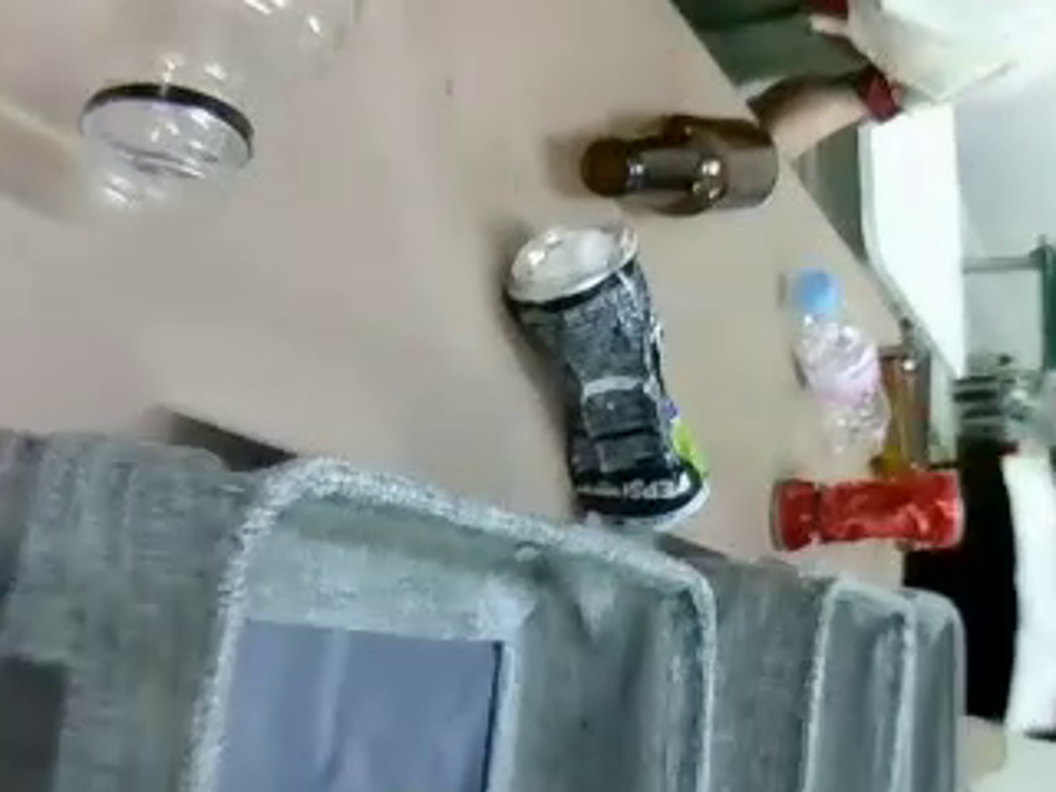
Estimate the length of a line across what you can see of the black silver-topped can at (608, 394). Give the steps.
True size: about 13.5 cm
Edge pixels: (559, 230), (648, 527)
Apparent size = sqrt((648 - 559)^2 + (527 - 230)^2) = 310 px
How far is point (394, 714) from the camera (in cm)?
40.2
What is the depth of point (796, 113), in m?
0.81
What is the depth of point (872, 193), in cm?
115.6
